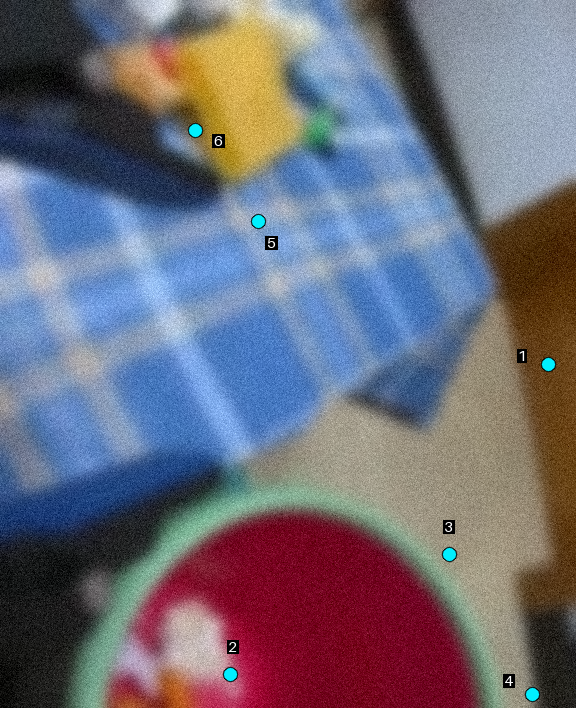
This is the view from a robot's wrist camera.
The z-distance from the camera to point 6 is twenty-nine centimetres.
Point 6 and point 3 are one hundred nine centimetres apart.
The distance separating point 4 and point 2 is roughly one hundred ten centimetres.
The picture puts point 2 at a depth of forty-four centimetres.
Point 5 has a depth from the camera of thirty centimetres.
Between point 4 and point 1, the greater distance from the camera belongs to point 1.
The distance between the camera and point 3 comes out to one hundred fifteen centimetres.
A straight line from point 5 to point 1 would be one hundred forty-two centimetres long.
